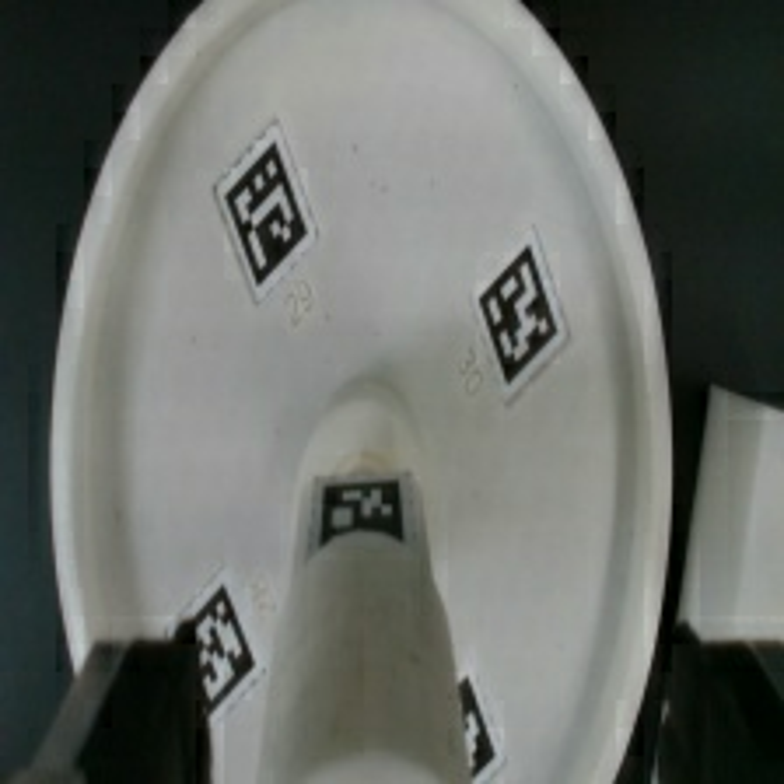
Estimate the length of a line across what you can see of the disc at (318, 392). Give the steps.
True size ≈ 20.4 cm
Opposite edges: (57, 392), (666, 392)
Apparent size = 666 − 57 = 609 px
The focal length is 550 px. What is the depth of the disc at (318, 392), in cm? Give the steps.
Depth = focal length × true size ÷ apparent size = 550 × 20.4 ÷ 609 = 18.4 cm
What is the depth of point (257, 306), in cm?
18.7
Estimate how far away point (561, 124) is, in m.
0.18
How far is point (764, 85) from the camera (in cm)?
18.9
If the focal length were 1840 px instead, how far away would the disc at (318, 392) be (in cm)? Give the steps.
Depth = focal length × true size ÷ apparent size = 1840 × 20.4 ÷ 609 = 61.6 cm
